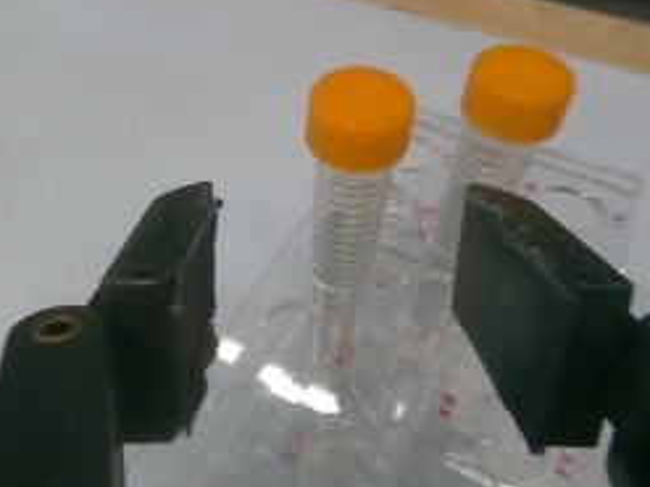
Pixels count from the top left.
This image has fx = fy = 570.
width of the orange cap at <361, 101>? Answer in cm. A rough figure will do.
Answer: It measures about 2 centimeters.
